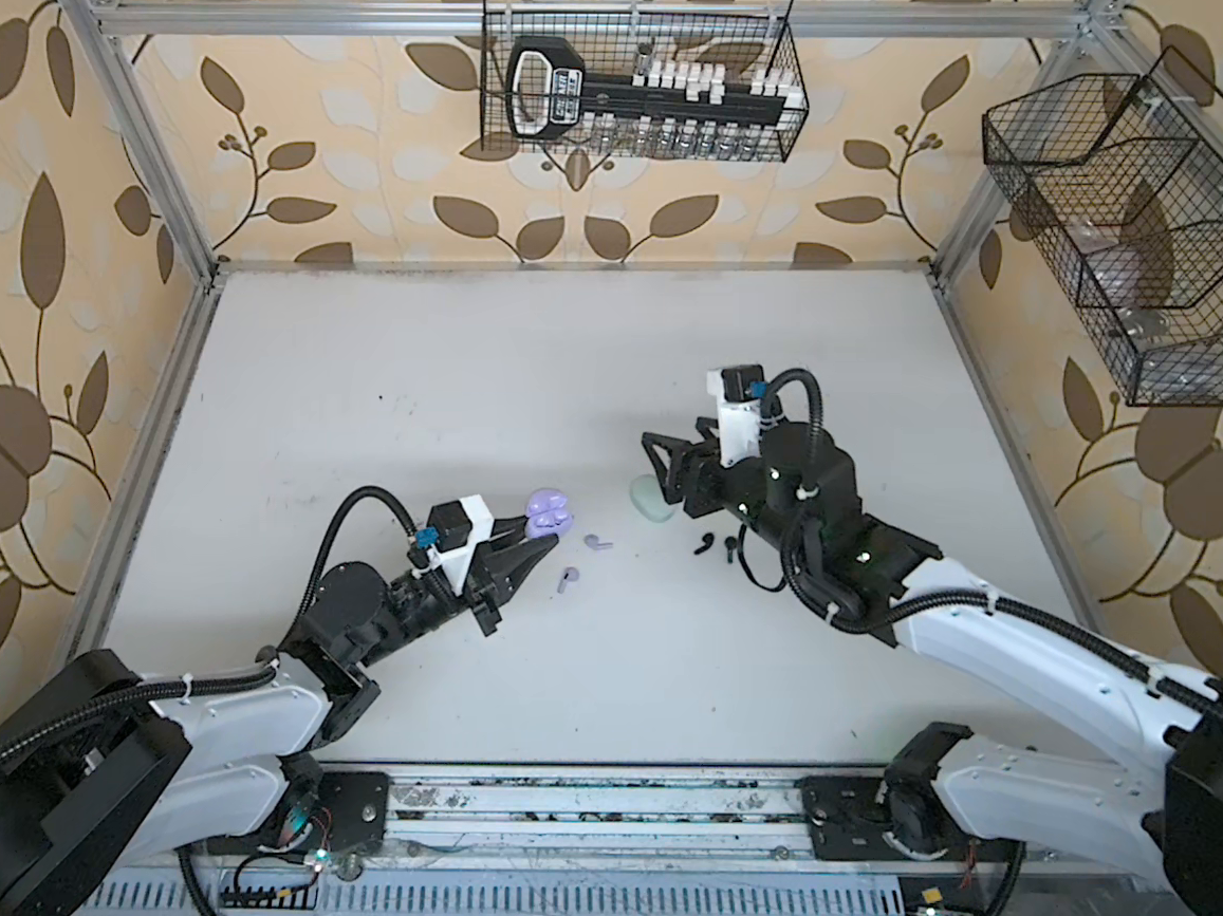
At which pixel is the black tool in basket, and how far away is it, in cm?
(551, 93), 85.4 cm
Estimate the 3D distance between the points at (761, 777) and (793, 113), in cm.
68.9
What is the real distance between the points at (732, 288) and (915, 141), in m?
0.321
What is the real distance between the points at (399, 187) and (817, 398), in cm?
74.8
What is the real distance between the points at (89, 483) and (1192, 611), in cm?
125.4
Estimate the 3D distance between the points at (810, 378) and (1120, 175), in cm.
56.2
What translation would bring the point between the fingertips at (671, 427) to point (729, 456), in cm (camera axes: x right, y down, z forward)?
3.6, 1.7, -9.6
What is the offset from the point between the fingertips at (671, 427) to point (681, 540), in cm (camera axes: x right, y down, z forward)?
3.5, 15.0, 12.8
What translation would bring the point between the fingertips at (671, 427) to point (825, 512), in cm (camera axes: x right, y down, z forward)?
7.9, 4.4, -21.1
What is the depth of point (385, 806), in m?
0.757
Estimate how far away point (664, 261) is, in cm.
125.2
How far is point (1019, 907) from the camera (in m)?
0.702
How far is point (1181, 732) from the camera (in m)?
0.430
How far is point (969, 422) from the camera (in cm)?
104.9
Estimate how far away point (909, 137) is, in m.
1.080
